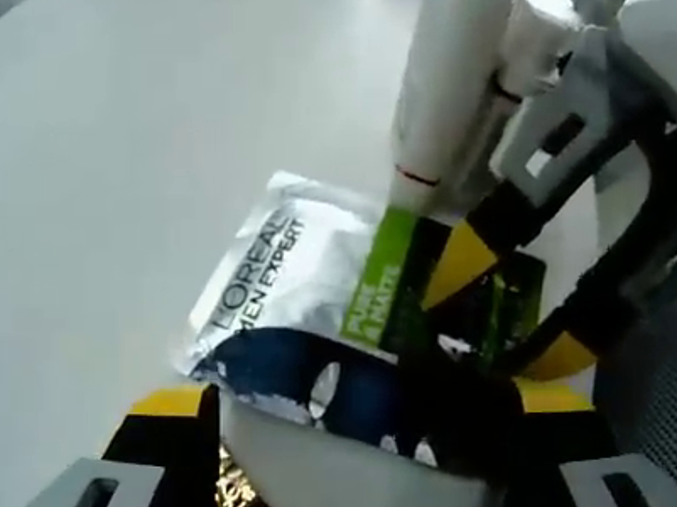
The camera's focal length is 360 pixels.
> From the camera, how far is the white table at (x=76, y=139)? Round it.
20 cm
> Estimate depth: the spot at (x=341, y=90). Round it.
24 cm
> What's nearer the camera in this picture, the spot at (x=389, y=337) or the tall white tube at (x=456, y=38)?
The tall white tube at (x=456, y=38)
